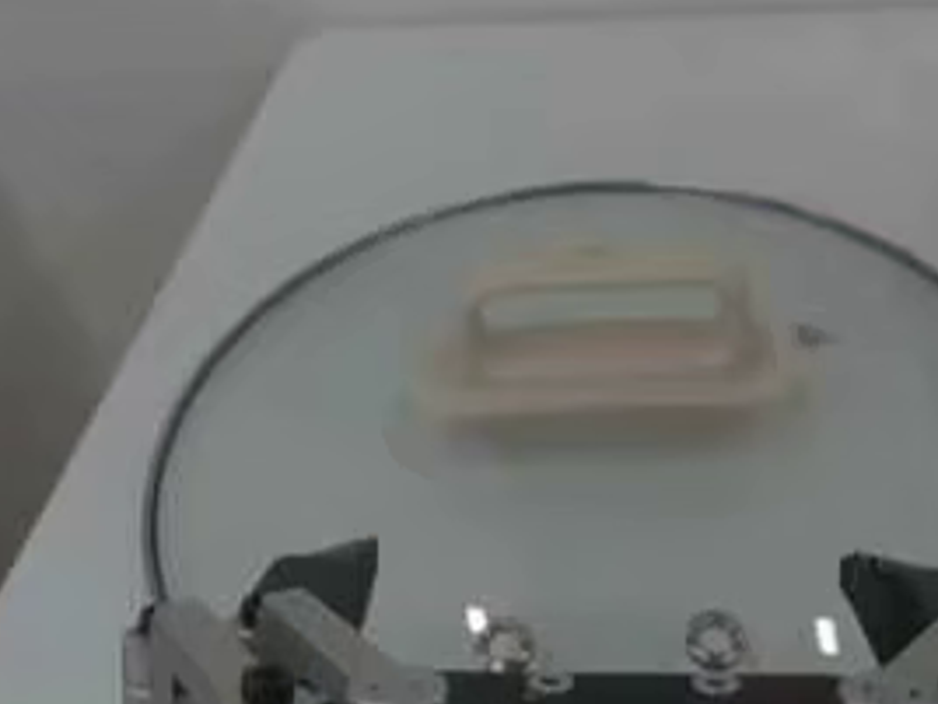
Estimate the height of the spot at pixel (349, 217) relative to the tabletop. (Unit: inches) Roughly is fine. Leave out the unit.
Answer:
0
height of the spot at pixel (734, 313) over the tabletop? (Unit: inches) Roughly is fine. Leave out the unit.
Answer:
2
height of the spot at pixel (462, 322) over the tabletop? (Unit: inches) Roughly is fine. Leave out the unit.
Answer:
2
